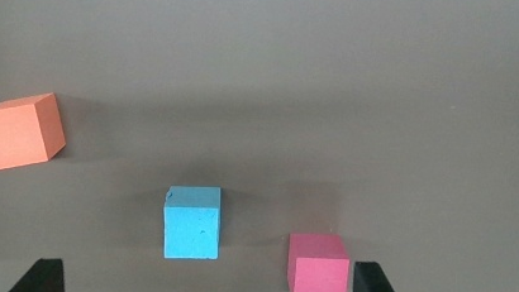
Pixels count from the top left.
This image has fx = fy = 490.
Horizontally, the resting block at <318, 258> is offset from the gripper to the right.
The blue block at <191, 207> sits fourteen inches from the gripper's fingertips.
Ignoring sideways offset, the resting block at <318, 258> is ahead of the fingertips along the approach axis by fourteen inches.
